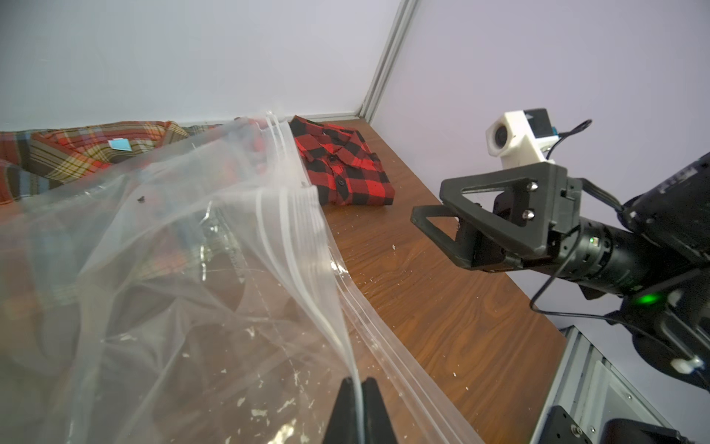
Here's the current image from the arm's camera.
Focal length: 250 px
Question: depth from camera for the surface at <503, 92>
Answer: About 47.8 cm.

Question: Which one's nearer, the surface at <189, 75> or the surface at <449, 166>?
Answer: The surface at <189, 75>.

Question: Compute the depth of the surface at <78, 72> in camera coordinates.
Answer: About 32.6 cm.

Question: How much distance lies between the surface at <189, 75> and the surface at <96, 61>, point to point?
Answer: About 10.8 cm.

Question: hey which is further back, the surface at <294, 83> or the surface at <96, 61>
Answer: The surface at <294, 83>.

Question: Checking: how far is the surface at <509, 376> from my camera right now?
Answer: About 40.6 cm.

